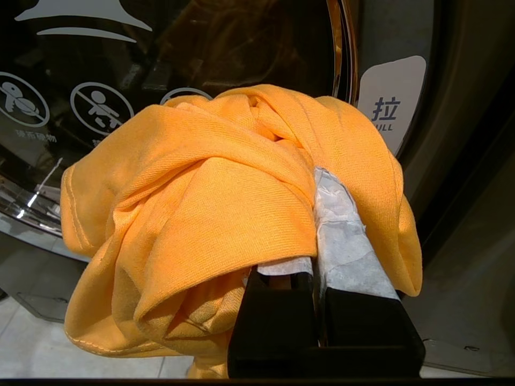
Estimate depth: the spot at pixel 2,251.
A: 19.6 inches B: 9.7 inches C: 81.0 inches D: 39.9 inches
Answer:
A
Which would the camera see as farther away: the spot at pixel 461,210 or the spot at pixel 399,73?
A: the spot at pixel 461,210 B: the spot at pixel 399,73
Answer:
A
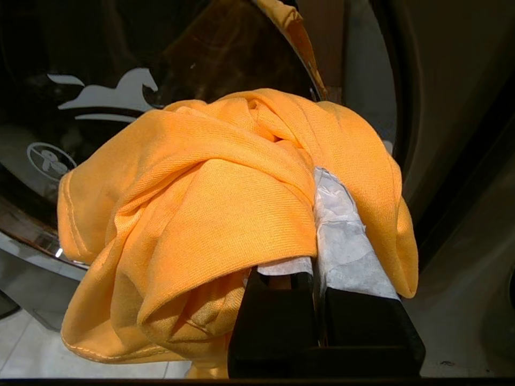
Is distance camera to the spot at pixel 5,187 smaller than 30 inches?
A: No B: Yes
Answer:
B
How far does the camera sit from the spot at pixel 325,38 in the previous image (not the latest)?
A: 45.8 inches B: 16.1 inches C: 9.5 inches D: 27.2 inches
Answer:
C
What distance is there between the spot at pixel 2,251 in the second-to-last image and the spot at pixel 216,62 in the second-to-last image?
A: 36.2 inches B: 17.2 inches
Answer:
B
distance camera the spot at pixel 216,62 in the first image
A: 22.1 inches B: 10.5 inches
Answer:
B
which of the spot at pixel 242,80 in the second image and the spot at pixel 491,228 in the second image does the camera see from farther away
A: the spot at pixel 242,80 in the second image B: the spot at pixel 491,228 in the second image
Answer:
B
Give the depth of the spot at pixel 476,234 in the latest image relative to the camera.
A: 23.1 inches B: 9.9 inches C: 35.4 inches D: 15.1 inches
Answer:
D
